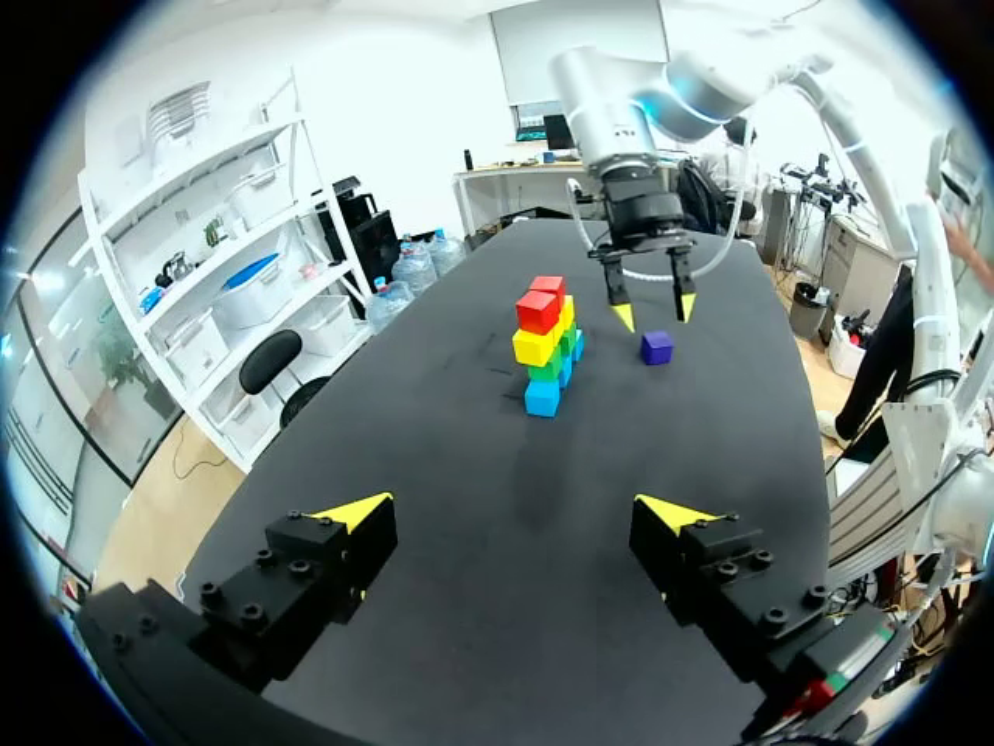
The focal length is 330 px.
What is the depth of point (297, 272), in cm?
158.8
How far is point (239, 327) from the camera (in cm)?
120.6
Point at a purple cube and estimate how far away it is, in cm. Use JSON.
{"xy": [657, 345], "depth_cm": 36.8}
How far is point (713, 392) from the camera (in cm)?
33.7
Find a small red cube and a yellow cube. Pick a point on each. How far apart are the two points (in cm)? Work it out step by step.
Small red cube: pixel (544, 283), depth ≈ 33.0 cm
Yellow cube: pixel (533, 348), depth ≈ 31.4 cm
Difference in the image plane ≈ 7.2 cm
Depth difference = 33.0 - 31.4 = 1.6 cm
Total distance = √(difference in the image plane² + depth difference²) = √(7.2² + 1.6²) = 7.4 cm
